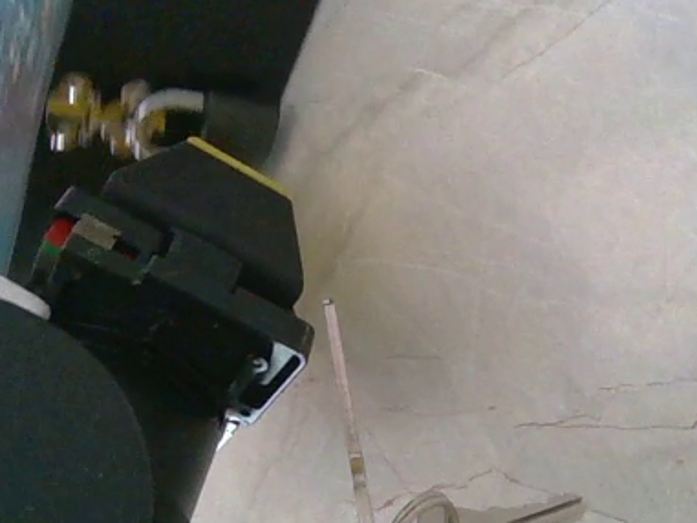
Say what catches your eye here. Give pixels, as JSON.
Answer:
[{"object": "key", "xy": [346, 416]}]

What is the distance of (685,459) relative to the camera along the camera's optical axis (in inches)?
6.42

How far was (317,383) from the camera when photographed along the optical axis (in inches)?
10.20

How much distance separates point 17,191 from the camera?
0.763 feet

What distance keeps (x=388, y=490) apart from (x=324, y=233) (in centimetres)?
9.2

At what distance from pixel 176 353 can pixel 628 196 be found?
0.115 meters

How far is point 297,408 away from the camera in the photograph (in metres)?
0.267

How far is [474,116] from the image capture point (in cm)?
21.0

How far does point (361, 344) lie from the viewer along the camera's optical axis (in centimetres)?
24.3

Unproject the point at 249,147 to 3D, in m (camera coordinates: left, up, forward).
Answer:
(0.035, 0.040, 0.257)

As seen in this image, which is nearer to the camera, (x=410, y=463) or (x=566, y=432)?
(x=566, y=432)

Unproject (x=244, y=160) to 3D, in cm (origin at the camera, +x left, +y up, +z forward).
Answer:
(3.7, 3.6, 25.9)

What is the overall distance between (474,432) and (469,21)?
0.120 meters

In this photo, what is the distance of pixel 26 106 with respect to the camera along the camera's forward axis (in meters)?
0.227

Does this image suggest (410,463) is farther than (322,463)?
No

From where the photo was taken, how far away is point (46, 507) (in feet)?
0.231

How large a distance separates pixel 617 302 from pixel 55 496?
14.3 centimetres

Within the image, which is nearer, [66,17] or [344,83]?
[66,17]
